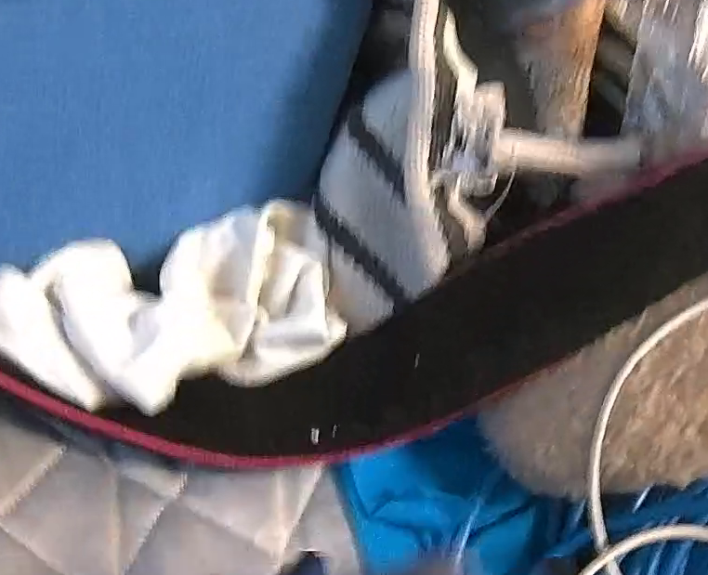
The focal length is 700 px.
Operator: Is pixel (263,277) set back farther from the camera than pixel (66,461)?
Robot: yep
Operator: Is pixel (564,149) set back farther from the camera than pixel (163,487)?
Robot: yep
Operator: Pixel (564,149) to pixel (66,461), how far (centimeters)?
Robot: My estimate is 19.5 cm.
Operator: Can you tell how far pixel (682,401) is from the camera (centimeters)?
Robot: Close to 21.3 cm.
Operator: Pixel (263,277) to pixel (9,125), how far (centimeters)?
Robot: Roughly 10.8 cm in a straight line.
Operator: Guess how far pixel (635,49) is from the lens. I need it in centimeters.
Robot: It's roughly 23.7 cm from the lens.
